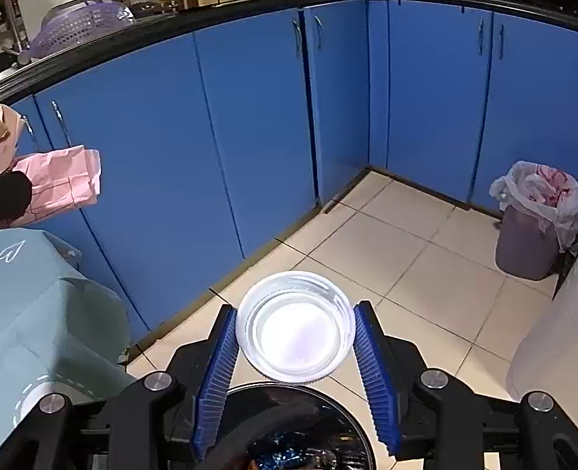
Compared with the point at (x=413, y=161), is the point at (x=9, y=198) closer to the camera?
yes
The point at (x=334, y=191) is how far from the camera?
around 1.35 metres
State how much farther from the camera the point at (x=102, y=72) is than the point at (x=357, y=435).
around 0.26 metres
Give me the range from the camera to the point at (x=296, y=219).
around 1.26 metres
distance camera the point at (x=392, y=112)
around 1.27 metres
